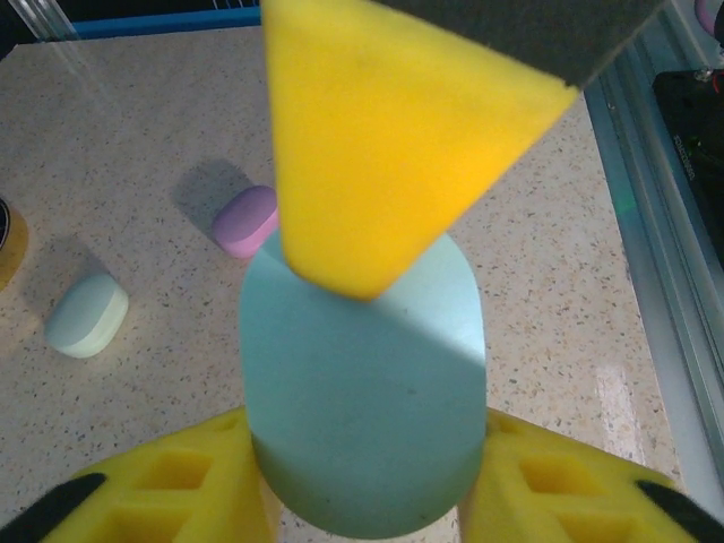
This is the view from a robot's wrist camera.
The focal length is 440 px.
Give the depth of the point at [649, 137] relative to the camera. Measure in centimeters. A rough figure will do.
35 centimeters.
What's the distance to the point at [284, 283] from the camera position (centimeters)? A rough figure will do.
7 centimeters.
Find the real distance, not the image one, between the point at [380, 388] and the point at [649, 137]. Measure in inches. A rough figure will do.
15 inches.
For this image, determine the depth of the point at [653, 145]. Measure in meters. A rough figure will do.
0.34 meters.
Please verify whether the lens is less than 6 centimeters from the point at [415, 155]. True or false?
True.
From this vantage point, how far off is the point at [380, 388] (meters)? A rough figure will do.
0.07 meters.
